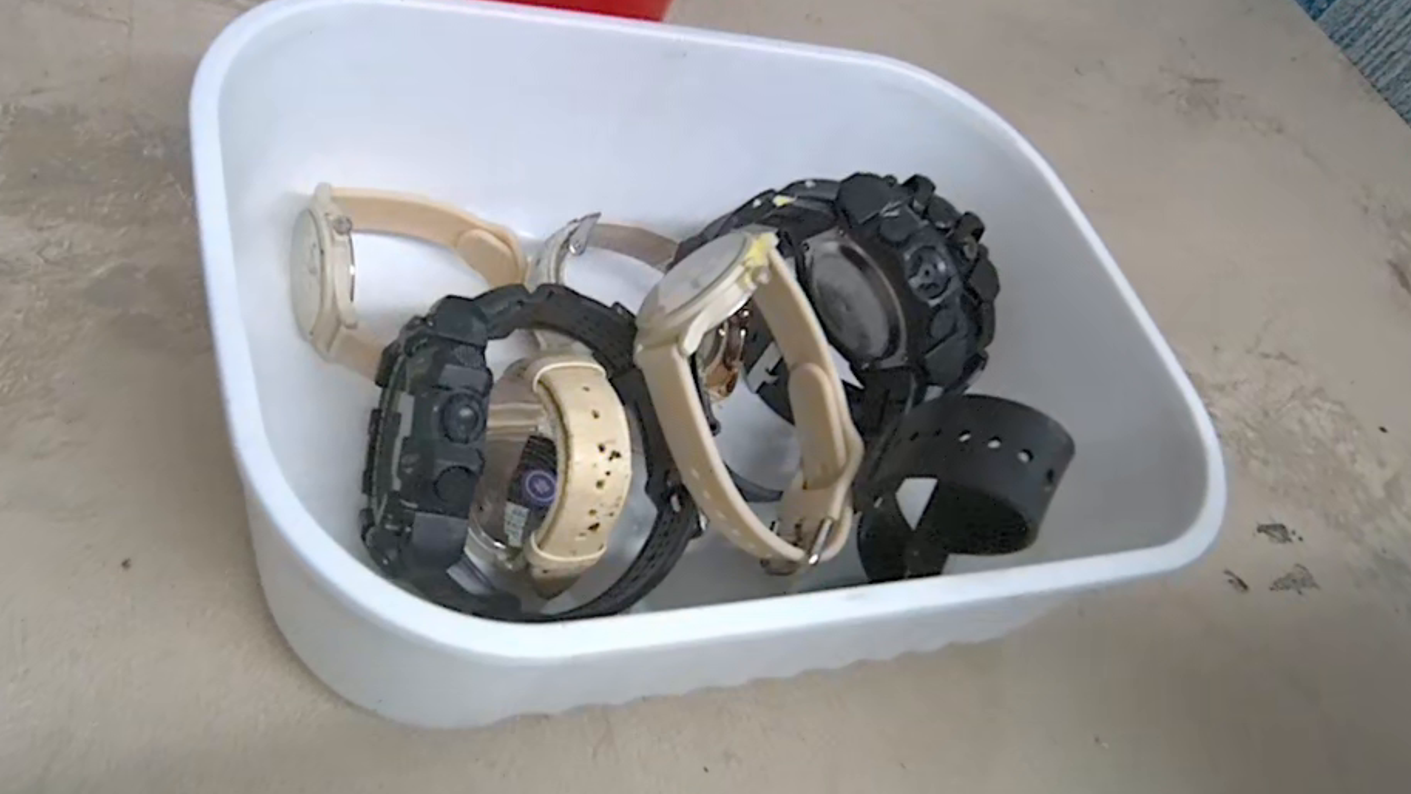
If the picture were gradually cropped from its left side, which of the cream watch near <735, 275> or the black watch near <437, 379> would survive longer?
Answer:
the cream watch
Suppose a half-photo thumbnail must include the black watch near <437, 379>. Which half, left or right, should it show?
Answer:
left
